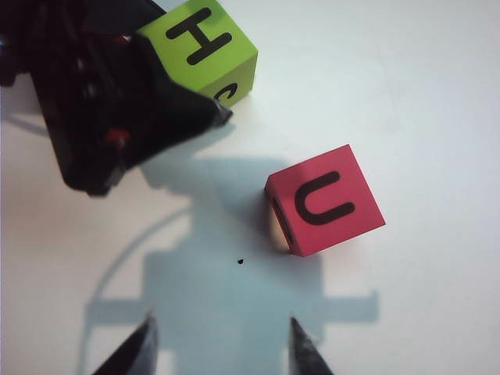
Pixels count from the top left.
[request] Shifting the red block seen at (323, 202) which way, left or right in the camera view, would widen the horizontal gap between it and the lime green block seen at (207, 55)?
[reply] right
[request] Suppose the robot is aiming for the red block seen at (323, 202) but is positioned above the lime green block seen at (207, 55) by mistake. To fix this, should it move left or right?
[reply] right
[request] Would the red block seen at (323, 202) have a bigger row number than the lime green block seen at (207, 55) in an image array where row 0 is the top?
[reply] yes
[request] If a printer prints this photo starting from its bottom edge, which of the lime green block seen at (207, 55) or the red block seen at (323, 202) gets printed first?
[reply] the red block
